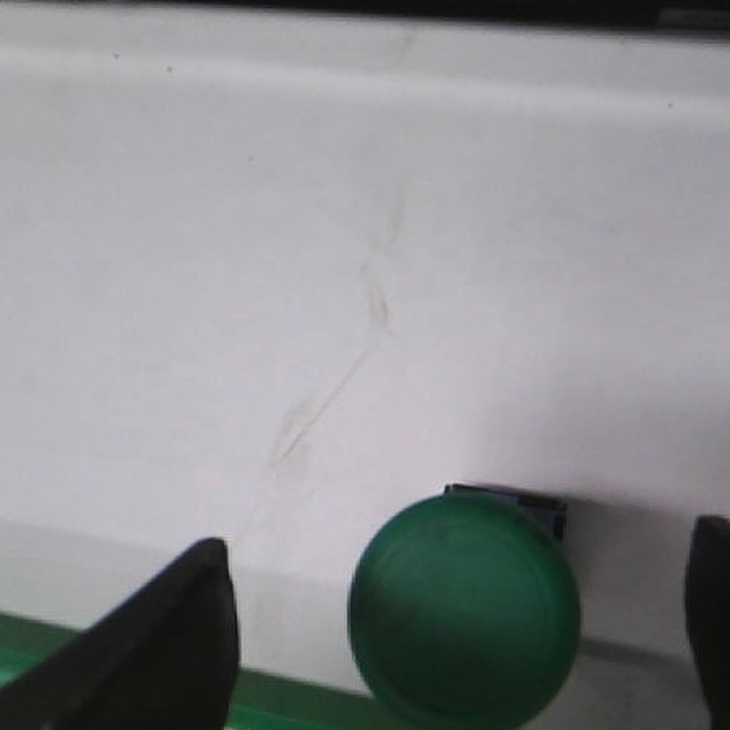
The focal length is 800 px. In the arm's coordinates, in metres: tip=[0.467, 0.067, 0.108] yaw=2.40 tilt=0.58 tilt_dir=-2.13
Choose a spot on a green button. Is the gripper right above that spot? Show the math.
Green button: at (463, 596)
Spot straight below the gripper: (483, 584)
Offset right in the image ≈ -0.003 m
Offset up in the image ≈ -0.001 m
Image right, in the arm's axes = (cos(yaw), sin(yaw)) = (cos(2.40), sin(2.40)) = (-0.737, 0.675)
Image up, in the arm's axes = (-sin(yaw), cos(yaw)) = (-0.675, -0.737)
Move = offset right × image right + offset up × image up = -0.003 × (-0.737, 0.675) + (-0.001) × (-0.675, -0.737) = (0.003, -0.001) m
Target = tip + move = (0.467, 0.067) + (0.003, -0.001) = (0.470, 0.066) m
Length of the move = √(0.003² + (-0.001)²) = 0.003 m
Lined up (within 0.02 m)? 0.003 < 0.02, so yes
